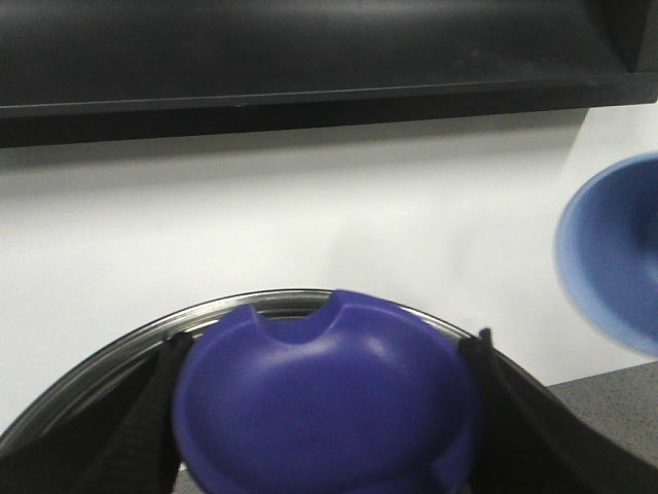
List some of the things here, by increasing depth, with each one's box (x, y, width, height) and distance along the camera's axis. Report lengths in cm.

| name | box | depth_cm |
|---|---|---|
| light blue cup | [556, 152, 102, 203] | 22.9 |
| black range hood | [0, 0, 658, 147] | 28.2 |

